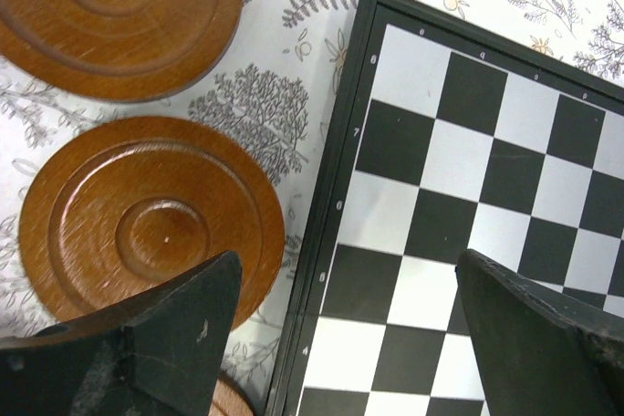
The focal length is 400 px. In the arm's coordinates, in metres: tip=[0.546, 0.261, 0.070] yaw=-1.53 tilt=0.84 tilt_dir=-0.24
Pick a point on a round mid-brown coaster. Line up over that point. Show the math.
Round mid-brown coaster: at (151, 196)
Where the gripper would land: (324, 241)
Error right in the image ≈ -0.077 m
Error up in the image ≈ 0.023 m
Image right, in the arm's axes = (cos(yaw), sin(yaw)) = (cos(-1.53), sin(-1.53)) = (0.041, -0.999)
Image up, in the arm's axes = (-sin(yaw), cos(yaw)) = (0.999, 0.041)
Move = error right × image right + error up × image up = -0.077 × (0.041, -0.999) + 0.023 × (0.999, 0.041) = (0.020, 0.078) m
Target = tip + move = (0.546, 0.261) + (0.020, 0.078) = (0.566, 0.339) m
Length of the move = √(0.020² + 0.078²) = 0.081 m
Already lined up (within 0.02 m)? 0.081 ≥ 0.02, so no
